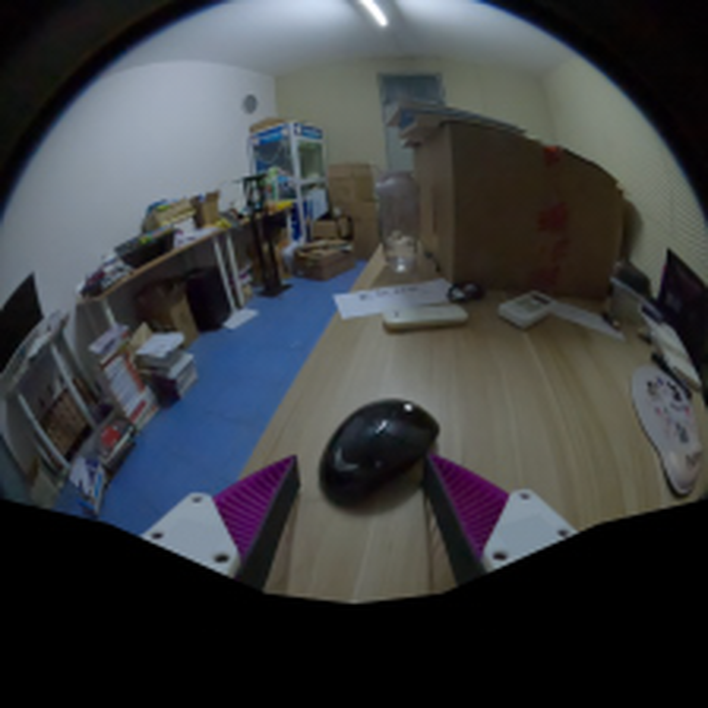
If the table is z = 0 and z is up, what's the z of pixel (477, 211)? ~150 mm
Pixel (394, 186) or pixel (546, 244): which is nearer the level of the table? Pixel (546, 244)
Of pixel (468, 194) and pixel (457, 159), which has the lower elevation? Pixel (468, 194)
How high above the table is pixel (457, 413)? ~0 mm
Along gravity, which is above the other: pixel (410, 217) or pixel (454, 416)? Pixel (410, 217)
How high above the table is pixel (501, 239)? ~104 mm
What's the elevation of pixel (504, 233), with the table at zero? ~115 mm
